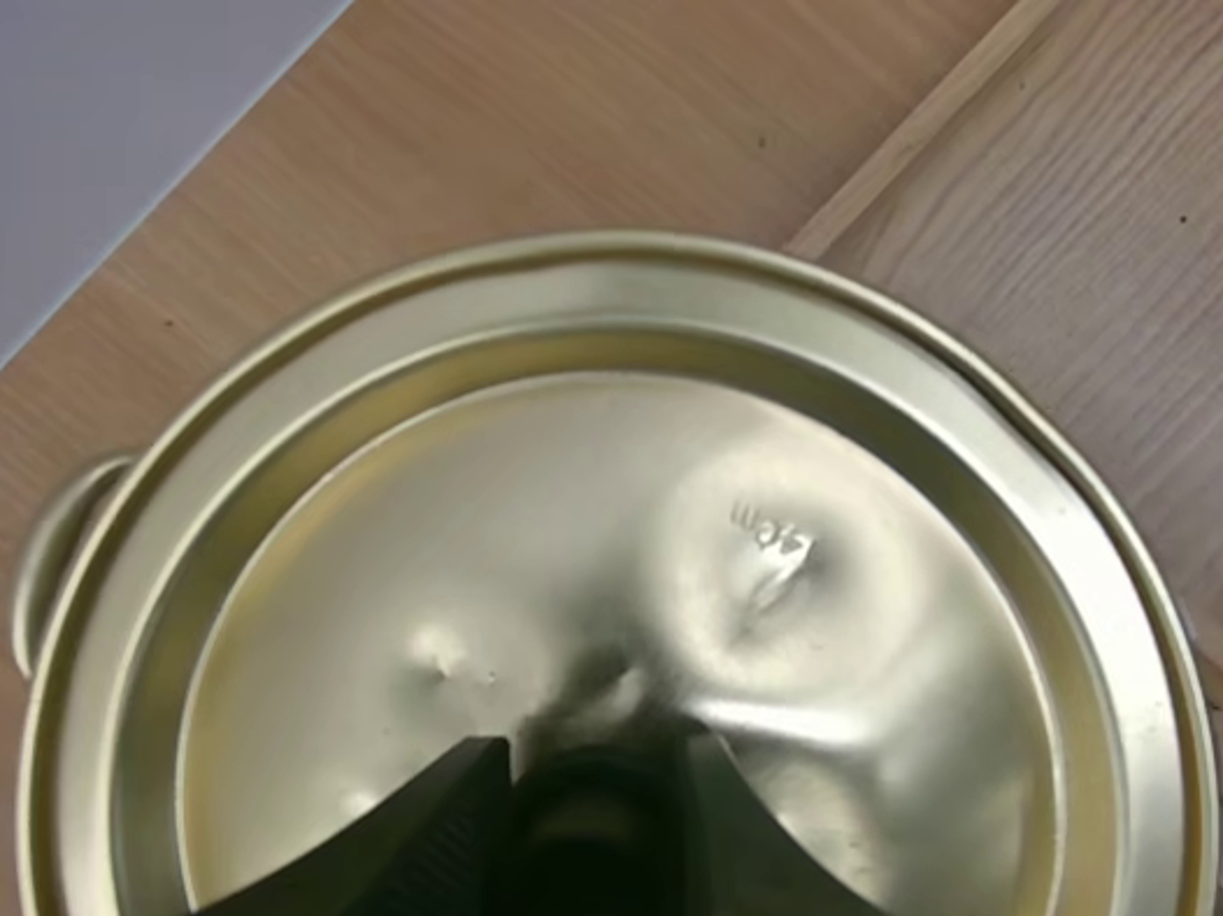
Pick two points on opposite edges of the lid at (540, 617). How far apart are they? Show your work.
Real size ≈ 16.6 cm
Endpoints: (79, 562), (1198, 697)
Size in pixels = sqrt((1198 - 79)^2 + (697 - 562)^2) = 1127 px
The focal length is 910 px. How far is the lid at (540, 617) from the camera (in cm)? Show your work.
Depth = focal length * real size / size in pixels = 910 * 16.6 / 1127 = 13.4 cm
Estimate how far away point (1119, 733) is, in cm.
12.9
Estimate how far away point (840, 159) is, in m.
0.247
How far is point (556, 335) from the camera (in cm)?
13.4
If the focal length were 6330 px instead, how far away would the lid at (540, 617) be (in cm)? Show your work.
Depth = focal length * real size / size in pixels = 6330 * 16.6 / 1127 = 93.2 cm
